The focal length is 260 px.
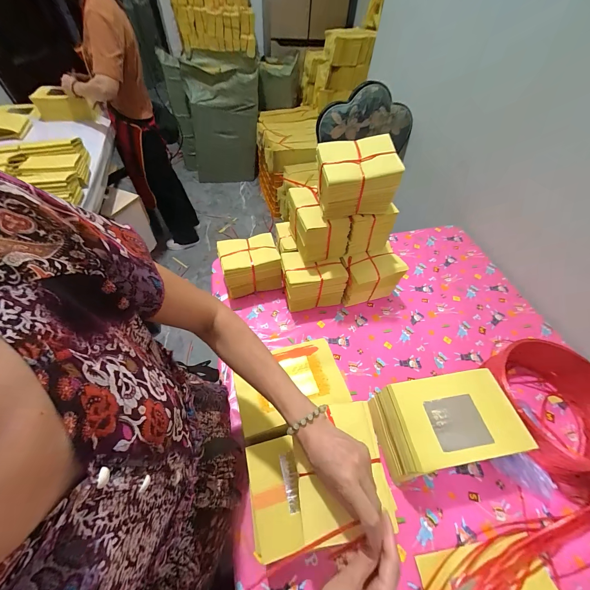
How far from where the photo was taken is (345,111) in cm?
112.0

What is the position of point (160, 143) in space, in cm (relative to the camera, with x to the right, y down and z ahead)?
(-73.2, -82.1, 141.0)

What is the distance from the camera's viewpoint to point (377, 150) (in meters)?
0.563

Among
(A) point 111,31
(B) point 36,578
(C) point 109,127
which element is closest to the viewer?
(B) point 36,578

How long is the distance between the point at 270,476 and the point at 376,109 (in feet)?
4.339

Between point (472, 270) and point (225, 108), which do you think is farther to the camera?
point (225, 108)

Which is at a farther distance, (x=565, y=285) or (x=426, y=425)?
(x=565, y=285)

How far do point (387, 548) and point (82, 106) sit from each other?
1825 millimetres

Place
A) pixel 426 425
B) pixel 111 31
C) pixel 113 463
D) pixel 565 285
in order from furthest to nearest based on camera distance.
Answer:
pixel 111 31 > pixel 565 285 > pixel 426 425 > pixel 113 463

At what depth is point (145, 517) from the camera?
230mm

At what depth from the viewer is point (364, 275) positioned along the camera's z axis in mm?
708

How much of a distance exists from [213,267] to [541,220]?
105.3cm

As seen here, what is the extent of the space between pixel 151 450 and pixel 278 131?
7.308 feet

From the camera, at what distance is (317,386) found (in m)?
0.565

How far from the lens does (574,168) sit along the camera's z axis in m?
0.662

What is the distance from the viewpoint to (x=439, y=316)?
80.6cm

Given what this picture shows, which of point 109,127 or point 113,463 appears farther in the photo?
point 109,127

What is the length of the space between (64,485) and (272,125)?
93.40 inches

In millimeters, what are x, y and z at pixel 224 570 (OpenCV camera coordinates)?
(-215, 843, 797)

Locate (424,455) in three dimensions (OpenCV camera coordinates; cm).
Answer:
(23.7, 29.4, 47.6)

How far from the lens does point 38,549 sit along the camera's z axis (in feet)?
0.499

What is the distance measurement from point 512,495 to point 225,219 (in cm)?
220.7

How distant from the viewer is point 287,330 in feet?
2.456
